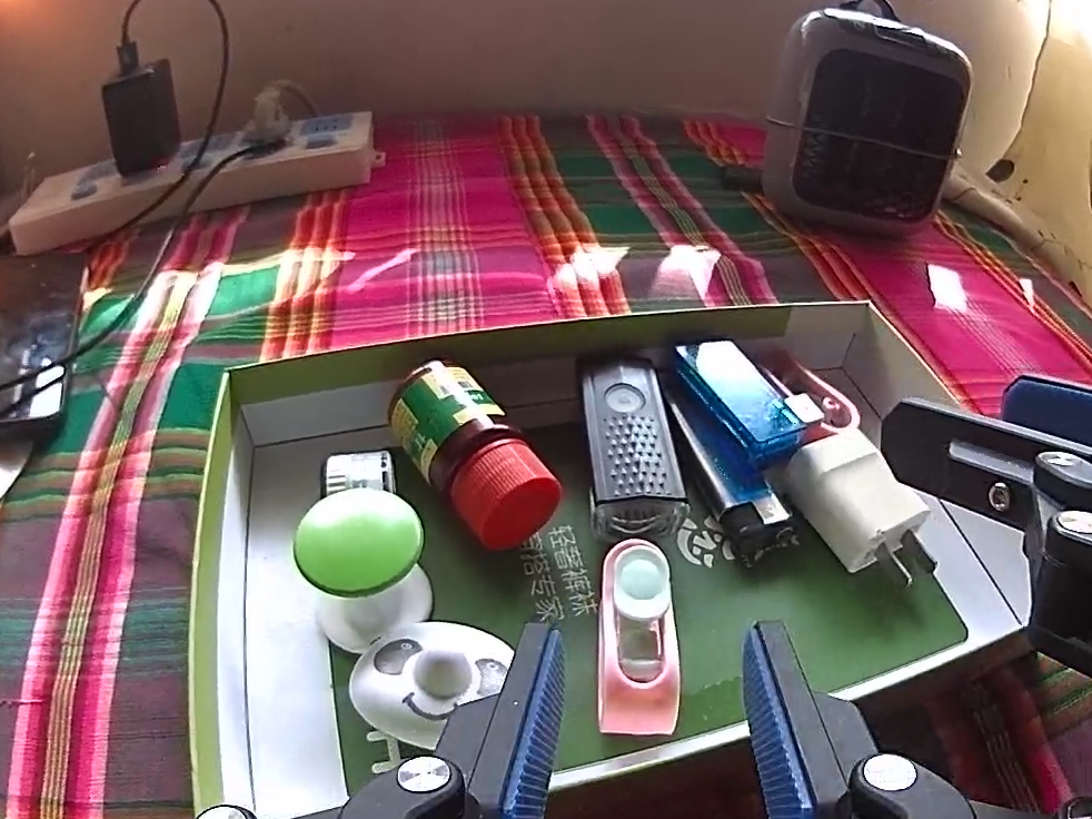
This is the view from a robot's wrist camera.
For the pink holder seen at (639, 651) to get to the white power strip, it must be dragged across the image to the left.
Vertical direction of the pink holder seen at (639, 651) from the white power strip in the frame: down
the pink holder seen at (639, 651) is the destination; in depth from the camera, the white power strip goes closer
